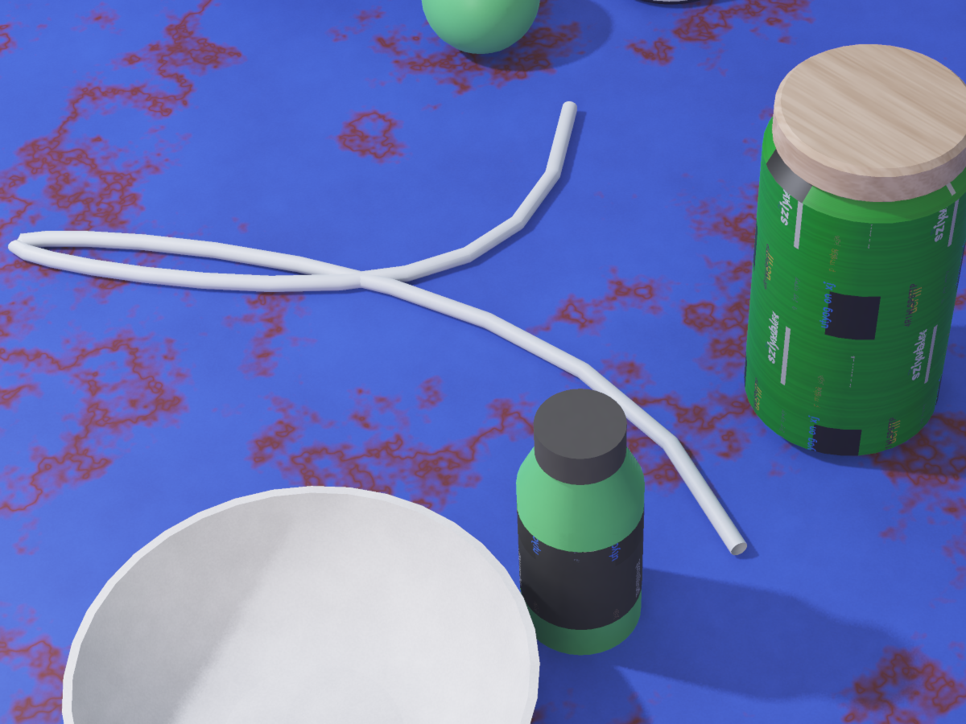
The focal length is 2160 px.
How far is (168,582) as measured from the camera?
2.427 feet

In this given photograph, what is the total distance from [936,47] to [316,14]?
11.12 inches

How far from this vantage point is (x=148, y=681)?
730 mm

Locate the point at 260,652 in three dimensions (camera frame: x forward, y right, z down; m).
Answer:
(0.751, -0.077, 0.101)

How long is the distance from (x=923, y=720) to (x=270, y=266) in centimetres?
32.4

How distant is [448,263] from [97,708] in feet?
0.842

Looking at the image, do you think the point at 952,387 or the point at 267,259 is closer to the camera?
the point at 952,387

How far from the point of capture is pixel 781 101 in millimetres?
727

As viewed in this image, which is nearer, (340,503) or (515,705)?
(515,705)

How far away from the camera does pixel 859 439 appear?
79.4 centimetres

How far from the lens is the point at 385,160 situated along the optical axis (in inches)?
36.62

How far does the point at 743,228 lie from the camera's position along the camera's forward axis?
35.19 inches

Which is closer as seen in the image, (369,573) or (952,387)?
(369,573)

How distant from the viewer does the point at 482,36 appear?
37.31 inches

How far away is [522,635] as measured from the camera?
706 millimetres

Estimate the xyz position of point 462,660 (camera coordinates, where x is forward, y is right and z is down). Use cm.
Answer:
(73.3, -0.7, 10.1)

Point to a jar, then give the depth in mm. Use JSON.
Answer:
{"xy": [856, 248], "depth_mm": 724}

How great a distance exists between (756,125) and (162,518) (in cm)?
31.8
